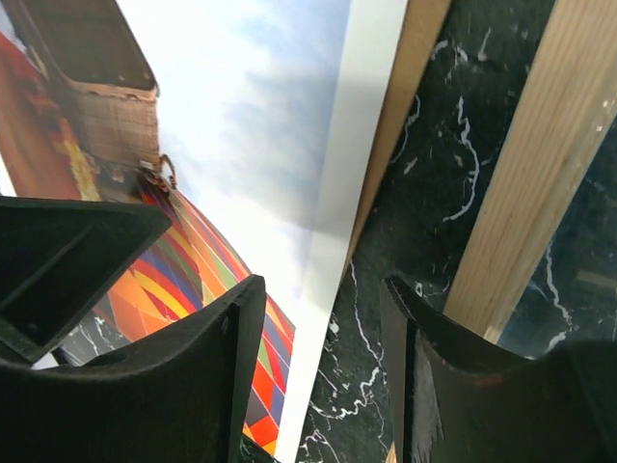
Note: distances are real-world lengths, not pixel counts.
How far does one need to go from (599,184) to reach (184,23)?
0.480 ft

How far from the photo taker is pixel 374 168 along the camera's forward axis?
0.453 feet

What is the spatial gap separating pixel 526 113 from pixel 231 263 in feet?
0.532

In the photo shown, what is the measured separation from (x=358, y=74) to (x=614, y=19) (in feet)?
0.218

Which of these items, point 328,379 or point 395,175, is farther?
point 328,379

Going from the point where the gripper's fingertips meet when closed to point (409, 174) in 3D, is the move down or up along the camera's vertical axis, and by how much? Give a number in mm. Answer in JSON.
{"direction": "up", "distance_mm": 38}

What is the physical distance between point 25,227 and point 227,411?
0.400 ft

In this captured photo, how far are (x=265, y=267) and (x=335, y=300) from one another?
3.8cm

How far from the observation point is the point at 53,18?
0.669ft

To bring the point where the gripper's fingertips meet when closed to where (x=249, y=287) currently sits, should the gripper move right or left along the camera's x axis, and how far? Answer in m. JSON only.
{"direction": "left", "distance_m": 0.022}

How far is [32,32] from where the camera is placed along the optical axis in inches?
8.69

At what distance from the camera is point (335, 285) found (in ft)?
0.584

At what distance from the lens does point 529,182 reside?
0.093 metres

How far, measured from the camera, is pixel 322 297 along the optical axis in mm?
187

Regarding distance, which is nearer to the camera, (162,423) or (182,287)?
(162,423)

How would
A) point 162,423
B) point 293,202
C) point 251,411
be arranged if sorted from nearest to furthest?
point 162,423, point 293,202, point 251,411

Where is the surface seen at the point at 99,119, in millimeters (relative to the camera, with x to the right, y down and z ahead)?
(-107, -58, 225)

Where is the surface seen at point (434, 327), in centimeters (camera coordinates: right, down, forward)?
(2.8, 2.2, 9.2)

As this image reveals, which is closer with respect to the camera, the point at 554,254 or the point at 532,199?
the point at 532,199

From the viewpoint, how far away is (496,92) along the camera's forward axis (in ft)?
0.347

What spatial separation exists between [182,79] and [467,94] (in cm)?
11.4

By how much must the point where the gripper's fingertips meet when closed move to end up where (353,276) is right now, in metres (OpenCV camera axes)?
(0.015, -0.001, 0.024)

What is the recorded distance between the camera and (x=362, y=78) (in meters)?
0.124

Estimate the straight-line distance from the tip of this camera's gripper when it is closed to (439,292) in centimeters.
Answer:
4.4

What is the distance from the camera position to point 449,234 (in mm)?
136

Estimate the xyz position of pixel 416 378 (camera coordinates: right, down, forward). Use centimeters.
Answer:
(2.2, 3.0, 8.2)

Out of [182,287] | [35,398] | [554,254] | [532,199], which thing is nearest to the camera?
[35,398]
